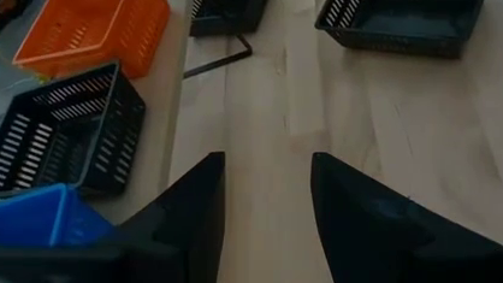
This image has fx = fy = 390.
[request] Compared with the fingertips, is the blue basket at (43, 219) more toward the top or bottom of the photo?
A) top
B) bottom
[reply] B
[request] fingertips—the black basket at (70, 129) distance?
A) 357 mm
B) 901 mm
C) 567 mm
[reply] A
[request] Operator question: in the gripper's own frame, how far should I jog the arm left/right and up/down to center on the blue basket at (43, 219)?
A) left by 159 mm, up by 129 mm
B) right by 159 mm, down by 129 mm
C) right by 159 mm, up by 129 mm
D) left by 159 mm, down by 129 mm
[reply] D
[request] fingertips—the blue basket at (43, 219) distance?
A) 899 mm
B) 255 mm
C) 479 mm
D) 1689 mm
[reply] B
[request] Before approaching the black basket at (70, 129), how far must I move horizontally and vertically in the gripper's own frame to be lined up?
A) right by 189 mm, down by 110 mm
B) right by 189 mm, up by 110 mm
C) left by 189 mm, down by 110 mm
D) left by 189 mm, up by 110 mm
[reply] C
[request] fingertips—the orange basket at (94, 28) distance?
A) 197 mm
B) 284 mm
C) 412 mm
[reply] C
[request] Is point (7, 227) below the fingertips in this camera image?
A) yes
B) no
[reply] A
